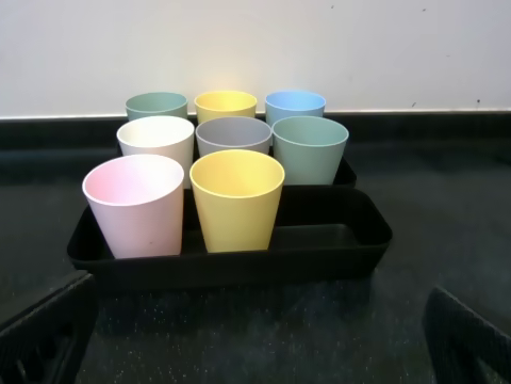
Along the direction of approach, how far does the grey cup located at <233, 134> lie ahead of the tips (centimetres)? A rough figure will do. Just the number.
30
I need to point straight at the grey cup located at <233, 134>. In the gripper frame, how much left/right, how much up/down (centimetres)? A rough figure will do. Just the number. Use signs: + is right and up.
-3, -4
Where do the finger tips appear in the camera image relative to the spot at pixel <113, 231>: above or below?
below
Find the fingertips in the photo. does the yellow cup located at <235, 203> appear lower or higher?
higher
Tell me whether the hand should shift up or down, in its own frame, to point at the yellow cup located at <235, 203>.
down
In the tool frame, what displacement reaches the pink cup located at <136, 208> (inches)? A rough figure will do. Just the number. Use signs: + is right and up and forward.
-3, -2, 5
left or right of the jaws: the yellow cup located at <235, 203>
left
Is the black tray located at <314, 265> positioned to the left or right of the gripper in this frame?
right
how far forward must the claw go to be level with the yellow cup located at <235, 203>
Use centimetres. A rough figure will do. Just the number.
15
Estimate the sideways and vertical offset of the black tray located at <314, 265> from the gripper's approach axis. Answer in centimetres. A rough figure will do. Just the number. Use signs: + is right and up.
5, -11
